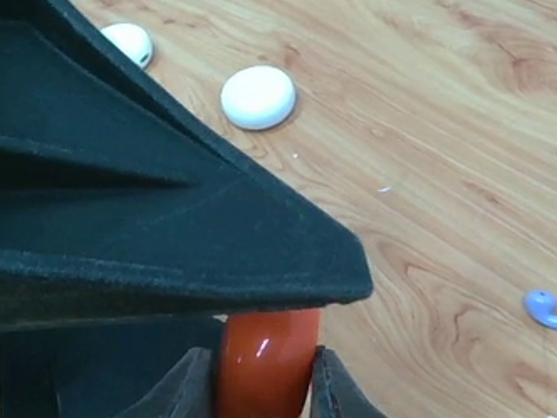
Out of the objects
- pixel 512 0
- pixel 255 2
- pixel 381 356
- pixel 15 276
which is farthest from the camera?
pixel 255 2

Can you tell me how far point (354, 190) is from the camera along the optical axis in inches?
15.80

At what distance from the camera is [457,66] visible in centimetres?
45.6

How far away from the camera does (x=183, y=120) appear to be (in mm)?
120

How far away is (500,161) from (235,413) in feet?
1.014

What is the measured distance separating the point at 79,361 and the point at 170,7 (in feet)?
1.410

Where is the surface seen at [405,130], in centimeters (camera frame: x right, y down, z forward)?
(8.2, -5.0, 42.6)

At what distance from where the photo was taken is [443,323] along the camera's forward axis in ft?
1.101

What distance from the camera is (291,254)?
4.45 inches

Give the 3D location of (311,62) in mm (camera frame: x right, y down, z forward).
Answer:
(24, -103, 481)

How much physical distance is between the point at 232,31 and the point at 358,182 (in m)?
0.185

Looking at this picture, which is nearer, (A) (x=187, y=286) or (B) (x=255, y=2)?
(A) (x=187, y=286)

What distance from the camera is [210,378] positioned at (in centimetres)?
13.3

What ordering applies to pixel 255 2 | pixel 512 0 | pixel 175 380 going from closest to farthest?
pixel 175 380, pixel 512 0, pixel 255 2

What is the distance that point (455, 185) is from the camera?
1.284ft

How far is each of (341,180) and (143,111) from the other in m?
0.293

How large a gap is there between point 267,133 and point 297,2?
142 millimetres

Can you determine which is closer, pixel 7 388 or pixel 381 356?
pixel 7 388

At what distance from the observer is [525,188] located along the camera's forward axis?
15.05 inches

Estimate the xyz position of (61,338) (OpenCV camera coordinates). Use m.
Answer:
(-0.059, 0.035, 0.176)

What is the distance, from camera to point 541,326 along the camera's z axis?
1.069ft

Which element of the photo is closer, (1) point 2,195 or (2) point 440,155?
(1) point 2,195

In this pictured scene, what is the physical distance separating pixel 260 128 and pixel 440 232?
0.141 meters
